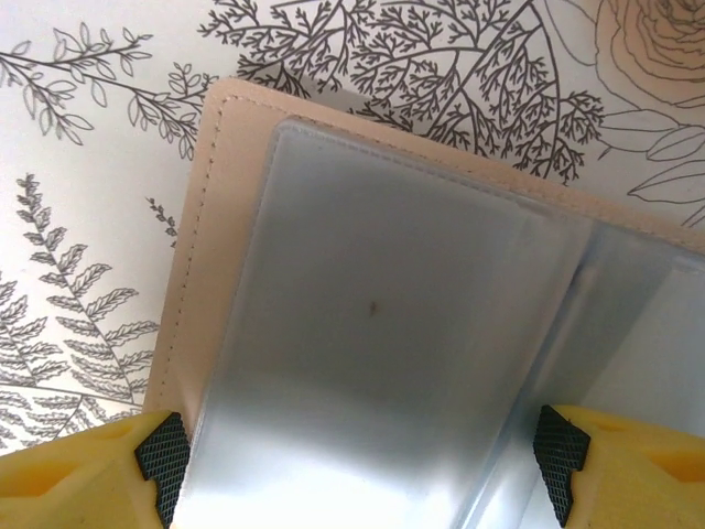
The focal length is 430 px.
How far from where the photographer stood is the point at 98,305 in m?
0.098

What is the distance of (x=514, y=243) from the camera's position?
83mm

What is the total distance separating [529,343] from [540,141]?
1.60 inches

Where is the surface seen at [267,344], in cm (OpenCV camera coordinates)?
(-1.9, 1.7, 9.2)

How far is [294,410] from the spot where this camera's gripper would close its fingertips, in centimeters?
1.5

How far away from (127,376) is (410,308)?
0.069m

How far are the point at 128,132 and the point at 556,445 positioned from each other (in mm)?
109

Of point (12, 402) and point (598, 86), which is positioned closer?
point (598, 86)

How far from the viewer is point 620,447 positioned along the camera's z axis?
0.069 meters

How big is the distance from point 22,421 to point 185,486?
0.045m

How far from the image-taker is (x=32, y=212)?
95 mm

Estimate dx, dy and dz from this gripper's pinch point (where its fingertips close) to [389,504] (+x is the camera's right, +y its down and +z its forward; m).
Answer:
(0.007, 0.021, 0.008)

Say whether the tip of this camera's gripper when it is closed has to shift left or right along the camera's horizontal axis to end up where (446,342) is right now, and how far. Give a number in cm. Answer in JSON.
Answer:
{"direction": "right", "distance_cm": 1.8}

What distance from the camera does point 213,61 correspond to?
85mm

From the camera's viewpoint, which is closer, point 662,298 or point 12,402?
point 662,298

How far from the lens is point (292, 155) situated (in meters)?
0.082

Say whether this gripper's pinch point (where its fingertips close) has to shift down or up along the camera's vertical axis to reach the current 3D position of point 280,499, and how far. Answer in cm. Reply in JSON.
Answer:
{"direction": "down", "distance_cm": 2.1}

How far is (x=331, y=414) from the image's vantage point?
96 millimetres

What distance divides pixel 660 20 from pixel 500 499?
0.342 ft

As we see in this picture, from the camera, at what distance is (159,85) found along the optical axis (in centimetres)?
8.6

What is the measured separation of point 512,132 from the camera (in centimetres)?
8.3

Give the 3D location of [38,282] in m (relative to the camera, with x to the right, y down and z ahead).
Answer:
(-0.074, 0.004, 0.098)

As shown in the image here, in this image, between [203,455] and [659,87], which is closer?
[659,87]

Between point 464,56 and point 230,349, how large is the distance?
76mm

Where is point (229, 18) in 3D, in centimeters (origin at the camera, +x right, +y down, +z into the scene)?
(-2.4, -4.8, 8.3)
